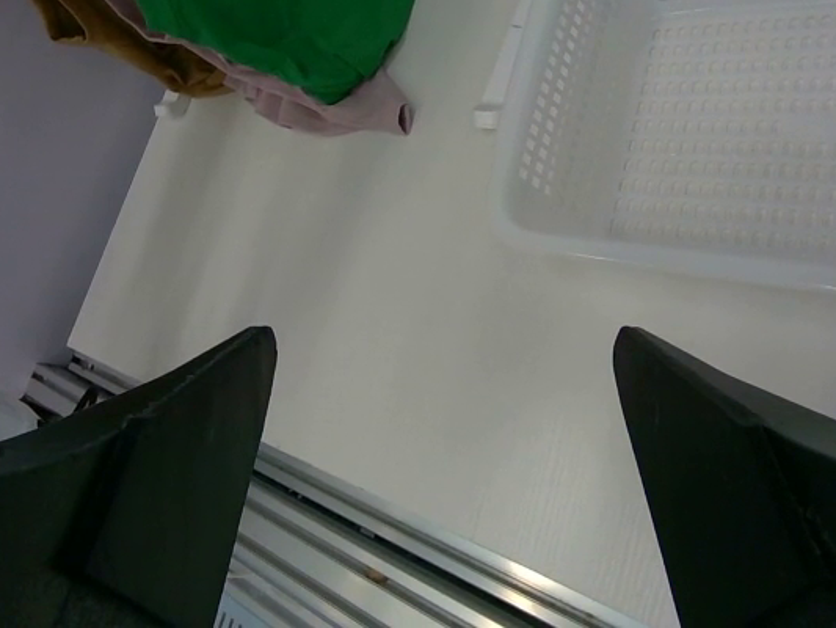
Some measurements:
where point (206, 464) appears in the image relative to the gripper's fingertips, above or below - Below.
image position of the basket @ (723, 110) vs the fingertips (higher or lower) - Higher.
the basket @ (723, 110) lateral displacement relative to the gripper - Right: 196mm.
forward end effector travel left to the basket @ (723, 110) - 275mm.
